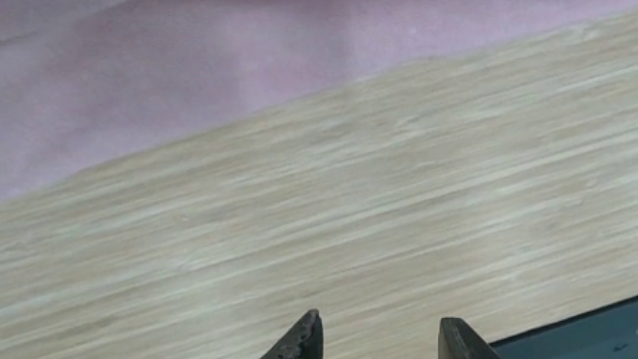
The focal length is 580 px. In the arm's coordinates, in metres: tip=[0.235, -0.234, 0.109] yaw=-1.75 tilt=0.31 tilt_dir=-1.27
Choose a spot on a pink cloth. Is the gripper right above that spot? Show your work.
Pink cloth: pixel (103, 25)
Going straight down, the gripper lands at: (314, 130)
Error right in the image ≈ -0.061 m
Error up in the image ≈ 0.047 m
Image right, in the arm's axes = (cos(yaw), sin(yaw)) = (cos(-1.75), sin(-1.75)) = (-0.178, -0.984)
Image up, in the arm's axes = (-sin(yaw), cos(yaw)) = (0.984, -0.178)
Move = error right × image right + error up × image up = -0.061 × (-0.178, -0.984) + 0.047 × (0.984, -0.178) = (0.057, 0.052) m
Target = tip + move = (0.235, -0.234) + (0.057, 0.052) = (0.292, -0.182) m
Distance to move = √(0.057² + 0.052²) = 0.077 m
Lined up (within 0.02 m)? 0.077 ≥ 0.02, so no
